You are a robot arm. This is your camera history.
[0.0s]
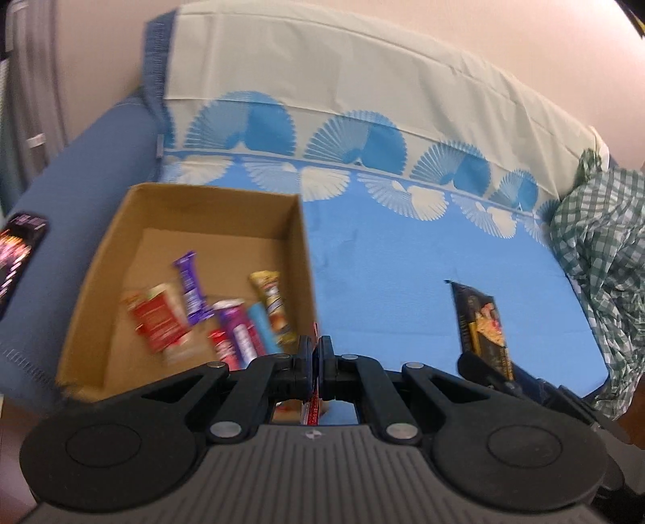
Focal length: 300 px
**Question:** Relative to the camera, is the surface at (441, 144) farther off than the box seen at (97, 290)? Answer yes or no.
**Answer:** yes

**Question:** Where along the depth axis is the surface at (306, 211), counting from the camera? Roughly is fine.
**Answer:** 645 millimetres

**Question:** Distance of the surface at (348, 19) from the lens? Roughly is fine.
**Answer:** 507 millimetres

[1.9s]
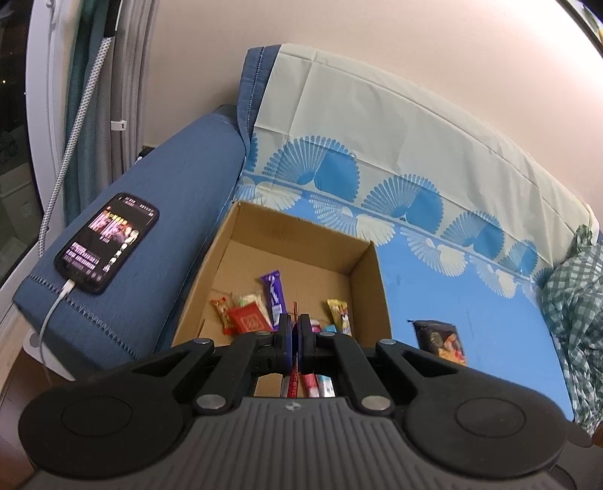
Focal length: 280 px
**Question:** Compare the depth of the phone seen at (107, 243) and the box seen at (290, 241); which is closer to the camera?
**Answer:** the phone

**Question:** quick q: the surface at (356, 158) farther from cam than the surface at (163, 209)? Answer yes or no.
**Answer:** yes

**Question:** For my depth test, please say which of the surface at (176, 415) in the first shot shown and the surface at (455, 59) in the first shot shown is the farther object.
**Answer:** the surface at (455, 59) in the first shot shown

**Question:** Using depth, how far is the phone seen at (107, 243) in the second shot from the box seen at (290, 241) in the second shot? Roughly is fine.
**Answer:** 342 millimetres

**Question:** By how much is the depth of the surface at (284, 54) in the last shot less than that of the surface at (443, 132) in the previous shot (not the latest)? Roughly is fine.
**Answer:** 102 millimetres

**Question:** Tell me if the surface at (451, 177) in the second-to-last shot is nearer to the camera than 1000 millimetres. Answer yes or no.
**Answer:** yes

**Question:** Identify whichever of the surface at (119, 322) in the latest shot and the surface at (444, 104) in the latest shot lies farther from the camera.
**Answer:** the surface at (444, 104) in the latest shot

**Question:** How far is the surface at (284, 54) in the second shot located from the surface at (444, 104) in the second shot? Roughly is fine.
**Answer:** 467 millimetres

